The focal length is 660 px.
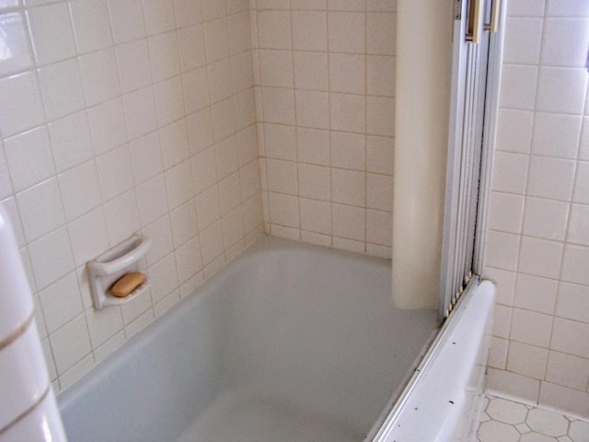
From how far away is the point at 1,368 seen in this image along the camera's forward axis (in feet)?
1.56

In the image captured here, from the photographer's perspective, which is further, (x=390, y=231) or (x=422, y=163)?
(x=390, y=231)

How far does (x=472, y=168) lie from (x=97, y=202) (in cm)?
89

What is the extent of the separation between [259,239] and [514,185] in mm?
819

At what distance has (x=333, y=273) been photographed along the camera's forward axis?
1980 millimetres

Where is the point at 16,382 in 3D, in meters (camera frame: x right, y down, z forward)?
(-0.21, 0.12, 0.49)

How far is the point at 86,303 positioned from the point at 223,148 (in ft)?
2.00

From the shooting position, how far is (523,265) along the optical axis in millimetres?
1743

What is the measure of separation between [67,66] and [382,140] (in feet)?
2.83

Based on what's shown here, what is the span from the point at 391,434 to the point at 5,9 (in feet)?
3.46

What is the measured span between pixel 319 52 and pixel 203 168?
1.49ft

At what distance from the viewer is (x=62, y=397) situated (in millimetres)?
1474

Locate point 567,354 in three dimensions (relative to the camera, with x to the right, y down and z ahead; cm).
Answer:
(73, 35, 177)

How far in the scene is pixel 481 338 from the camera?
160 cm

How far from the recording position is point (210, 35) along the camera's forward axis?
1.75 m

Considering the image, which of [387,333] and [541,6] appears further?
[387,333]

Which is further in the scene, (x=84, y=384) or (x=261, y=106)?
(x=261, y=106)

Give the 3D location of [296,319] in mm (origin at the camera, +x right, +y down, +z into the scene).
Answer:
(7, 301, 2012)

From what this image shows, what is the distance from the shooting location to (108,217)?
59.8 inches

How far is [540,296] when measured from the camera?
175 cm

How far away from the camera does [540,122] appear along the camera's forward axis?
158cm
